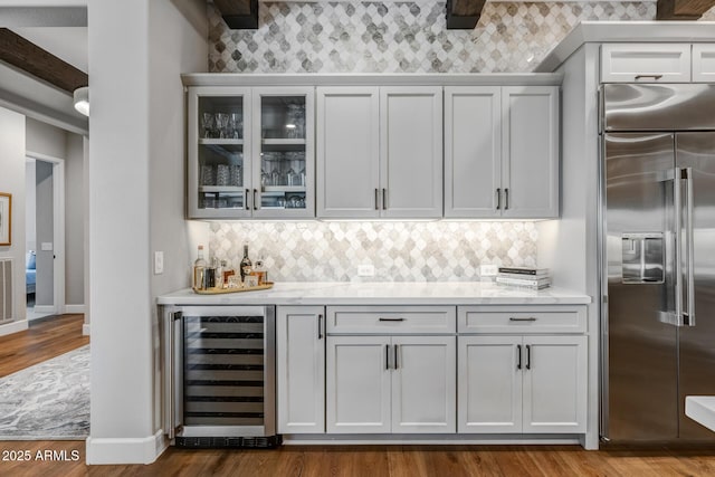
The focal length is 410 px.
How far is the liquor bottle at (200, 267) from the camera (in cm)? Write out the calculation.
Opposite edges: (201, 245), (197, 290)
Actual size ≈ 30.4 cm
Size in the image = √((201 - 197)² + (290 - 245)²) = 45 px
Distance = focal length · actual size / size in the image = 410 · 30.4 / 45 = 277.0 cm
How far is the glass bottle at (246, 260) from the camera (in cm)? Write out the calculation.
Opposite edges: (244, 244), (244, 280)
Actual size ≈ 26.9 cm
Size in the image = 280 - 244 = 36 px
Distance = focal length · actual size / size in the image = 410 · 26.9 / 36 = 306.4 cm
